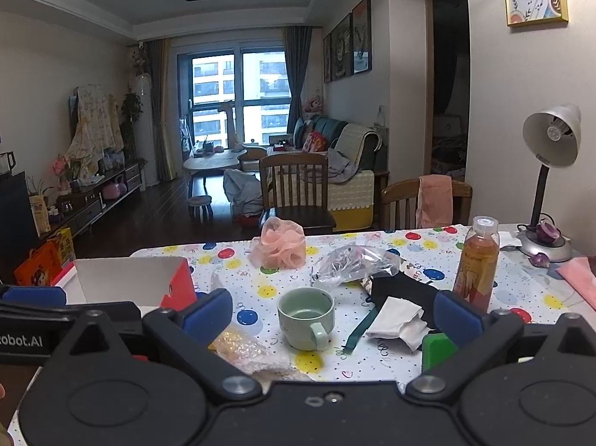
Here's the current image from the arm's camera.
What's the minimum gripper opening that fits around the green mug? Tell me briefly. Around 8 cm across.
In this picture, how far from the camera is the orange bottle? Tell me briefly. Somewhere near 48 cm.
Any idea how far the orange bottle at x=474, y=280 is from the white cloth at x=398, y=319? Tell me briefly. Approximately 14 cm.
